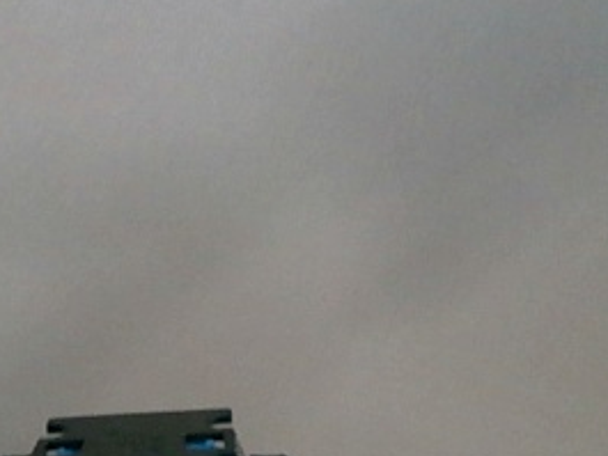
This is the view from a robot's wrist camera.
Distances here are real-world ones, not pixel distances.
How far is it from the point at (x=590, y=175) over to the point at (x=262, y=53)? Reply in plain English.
Looks like 12.4 centimetres.
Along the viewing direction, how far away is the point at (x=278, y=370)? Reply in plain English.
Roughly 31.8 centimetres from the viewpoint.
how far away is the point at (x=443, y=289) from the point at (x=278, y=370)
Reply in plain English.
I'd say 6.5 centimetres.
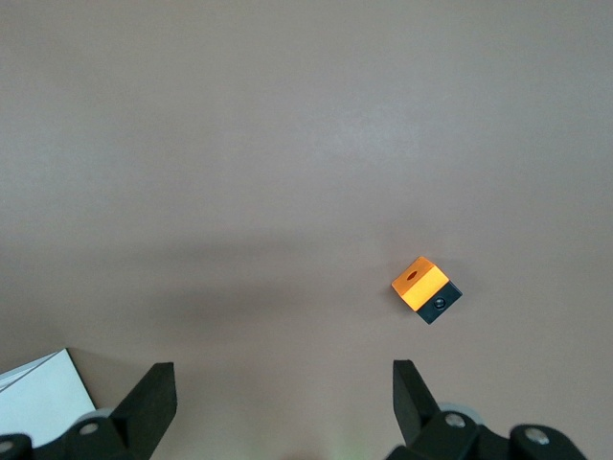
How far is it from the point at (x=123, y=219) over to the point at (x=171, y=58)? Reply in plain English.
Looks like 27.7 centimetres.
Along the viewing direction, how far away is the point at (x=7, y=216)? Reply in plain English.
Roughly 62.6 centimetres from the viewpoint.
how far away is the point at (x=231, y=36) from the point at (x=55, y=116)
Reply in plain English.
I'd say 31.8 centimetres.
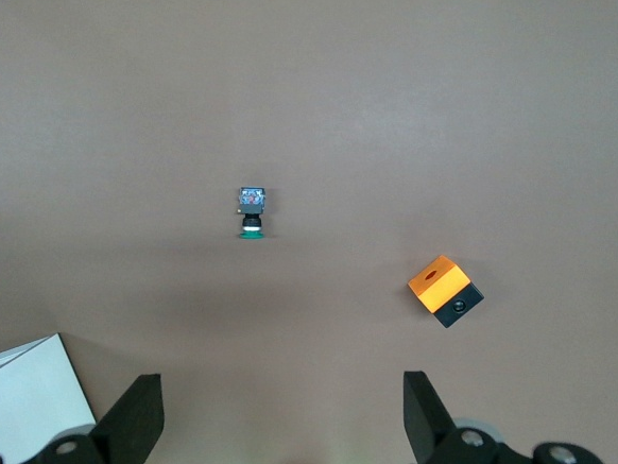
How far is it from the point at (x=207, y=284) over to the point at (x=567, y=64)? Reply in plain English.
Looks like 64.6 centimetres.
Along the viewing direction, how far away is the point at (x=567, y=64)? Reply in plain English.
Roughly 60.0 centimetres from the viewpoint.
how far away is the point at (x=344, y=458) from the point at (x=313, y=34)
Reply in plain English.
I'd say 69.9 centimetres.
